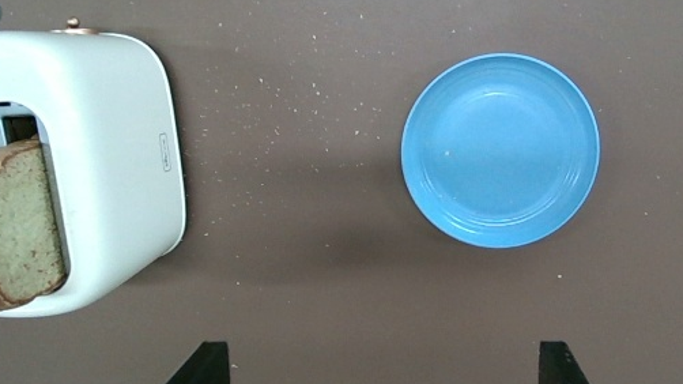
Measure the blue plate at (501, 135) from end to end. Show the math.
True size ~ 19.8 cm
Edges: (402, 150), (599, 150)
Size in pixels = 599 - 402 = 197 px
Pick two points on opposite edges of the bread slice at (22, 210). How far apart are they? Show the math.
True size ~ 11.4 cm
Edges: (22, 140), (22, 304)
Size in pixels = 304 - 140 = 164 px
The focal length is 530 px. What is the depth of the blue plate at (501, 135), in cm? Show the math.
Distance = focal length * true size / size in pixels = 530 * 19.8 / 197 = 53.3 cm
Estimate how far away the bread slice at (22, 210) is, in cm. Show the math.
Distance = focal length * true size / size in pixels = 530 * 11.4 / 164 = 36.8 cm
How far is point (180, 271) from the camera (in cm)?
57.6
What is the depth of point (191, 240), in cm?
57.0
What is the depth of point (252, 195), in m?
0.561
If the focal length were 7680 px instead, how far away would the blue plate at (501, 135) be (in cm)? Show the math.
Distance = focal length * true size / size in pixels = 7680 * 19.8 / 197 = 771.9 cm
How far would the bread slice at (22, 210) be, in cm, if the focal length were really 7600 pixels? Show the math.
Distance = focal length * true size / size in pixels = 7600 * 11.4 / 164 = 528.3 cm
